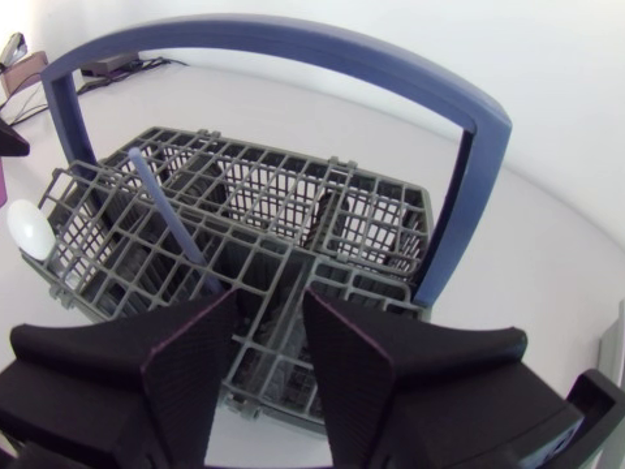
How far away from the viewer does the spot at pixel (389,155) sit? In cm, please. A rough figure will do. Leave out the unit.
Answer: 41
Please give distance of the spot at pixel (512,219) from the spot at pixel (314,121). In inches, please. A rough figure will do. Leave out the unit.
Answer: 13
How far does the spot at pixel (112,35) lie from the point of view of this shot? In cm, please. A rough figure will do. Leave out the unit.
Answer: 7
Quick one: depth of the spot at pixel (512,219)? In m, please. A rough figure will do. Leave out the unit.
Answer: 0.35
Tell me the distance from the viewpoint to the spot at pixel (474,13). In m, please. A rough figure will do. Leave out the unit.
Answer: 0.31
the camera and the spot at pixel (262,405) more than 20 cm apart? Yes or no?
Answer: No.
